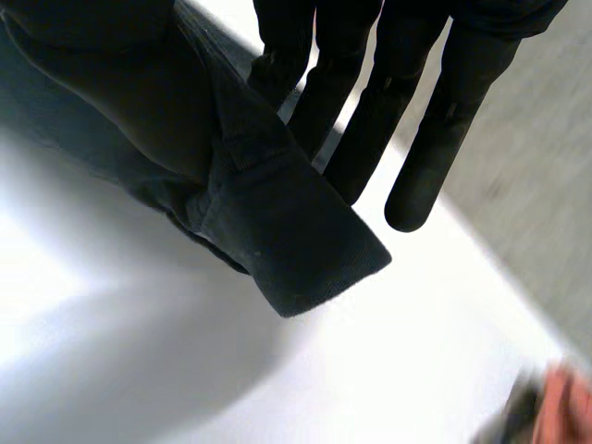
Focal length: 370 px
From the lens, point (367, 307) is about 34.8 cm away.
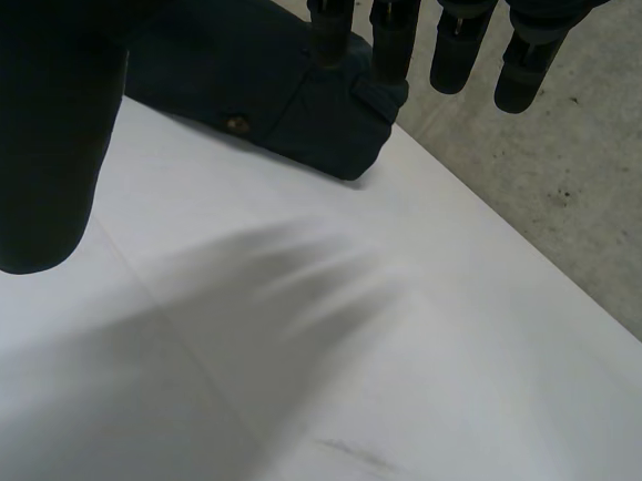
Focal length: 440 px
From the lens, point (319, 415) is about 22.8 cm away.
